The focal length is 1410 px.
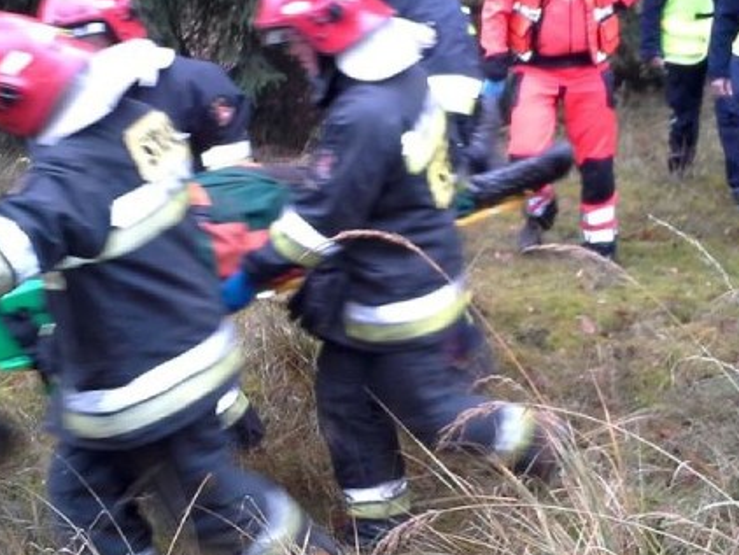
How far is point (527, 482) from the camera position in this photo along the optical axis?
13.4ft

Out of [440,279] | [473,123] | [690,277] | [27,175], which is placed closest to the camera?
[27,175]

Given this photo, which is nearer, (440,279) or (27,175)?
(27,175)

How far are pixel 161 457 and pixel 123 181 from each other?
0.78 m

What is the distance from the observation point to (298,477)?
4.73 meters

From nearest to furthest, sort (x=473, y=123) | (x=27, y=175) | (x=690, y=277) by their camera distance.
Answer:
(x=27, y=175) → (x=473, y=123) → (x=690, y=277)

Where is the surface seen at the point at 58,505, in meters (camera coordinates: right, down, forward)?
(-0.84, 0.61, 3.81)

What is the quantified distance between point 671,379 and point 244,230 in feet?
5.71

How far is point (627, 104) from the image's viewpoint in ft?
32.8

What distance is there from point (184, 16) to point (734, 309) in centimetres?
472

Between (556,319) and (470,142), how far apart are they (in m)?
1.27

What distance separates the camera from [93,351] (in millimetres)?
3446

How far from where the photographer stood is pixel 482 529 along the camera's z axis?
12.5 ft

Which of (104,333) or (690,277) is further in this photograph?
(690,277)

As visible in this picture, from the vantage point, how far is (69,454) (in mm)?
3782

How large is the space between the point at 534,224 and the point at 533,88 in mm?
858

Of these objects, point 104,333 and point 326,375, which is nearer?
point 104,333

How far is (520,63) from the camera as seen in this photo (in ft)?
22.2

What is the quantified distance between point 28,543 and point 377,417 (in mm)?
1072

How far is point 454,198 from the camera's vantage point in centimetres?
419

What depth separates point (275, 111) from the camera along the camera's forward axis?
9.80m

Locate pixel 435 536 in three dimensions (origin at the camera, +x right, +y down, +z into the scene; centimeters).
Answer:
(18, 73, 401)

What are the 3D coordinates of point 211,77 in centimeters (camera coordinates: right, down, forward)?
(-58, -73, 513)
